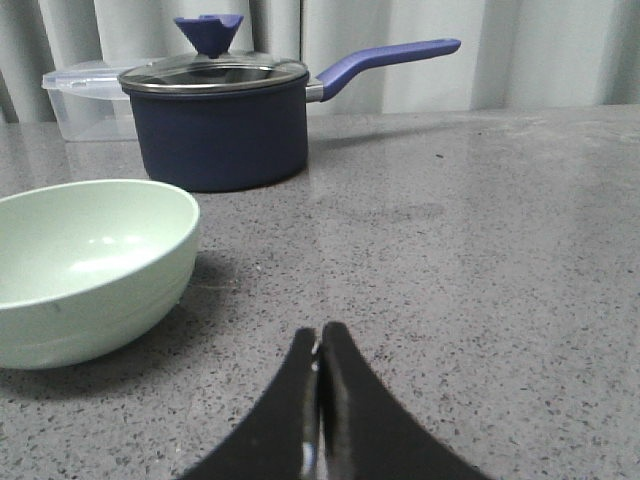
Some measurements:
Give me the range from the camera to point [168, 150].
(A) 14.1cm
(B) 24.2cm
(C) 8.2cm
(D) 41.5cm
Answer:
D
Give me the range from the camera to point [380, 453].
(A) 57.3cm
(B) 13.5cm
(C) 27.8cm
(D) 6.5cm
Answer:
D
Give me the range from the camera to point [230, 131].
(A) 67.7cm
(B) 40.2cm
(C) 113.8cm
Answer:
B
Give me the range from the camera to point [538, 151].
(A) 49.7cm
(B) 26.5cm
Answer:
A
